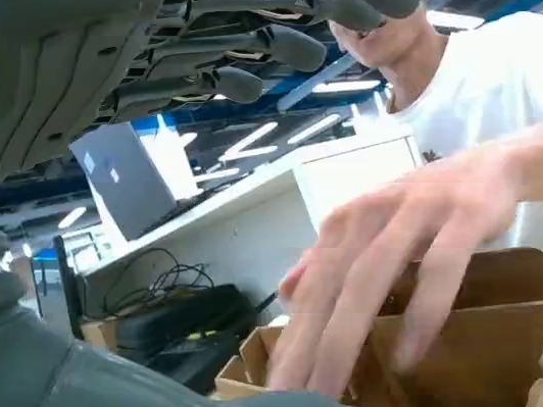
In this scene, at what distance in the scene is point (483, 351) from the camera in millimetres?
176

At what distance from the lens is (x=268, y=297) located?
805mm

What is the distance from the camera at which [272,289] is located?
806mm

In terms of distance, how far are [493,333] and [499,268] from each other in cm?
3.2

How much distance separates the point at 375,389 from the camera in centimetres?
21.7

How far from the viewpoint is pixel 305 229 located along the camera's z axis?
0.712m

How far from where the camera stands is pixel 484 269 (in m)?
0.193

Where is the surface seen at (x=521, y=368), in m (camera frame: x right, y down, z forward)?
(0.102, 0.067, 0.166)

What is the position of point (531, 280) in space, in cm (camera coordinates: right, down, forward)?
(11.3, 3.3, 17.8)

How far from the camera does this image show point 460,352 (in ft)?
0.603

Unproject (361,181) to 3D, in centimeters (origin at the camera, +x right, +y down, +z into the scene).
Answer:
(10.0, -2.5, 48.0)

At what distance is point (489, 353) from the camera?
0.174m

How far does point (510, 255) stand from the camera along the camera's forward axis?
0.183 m
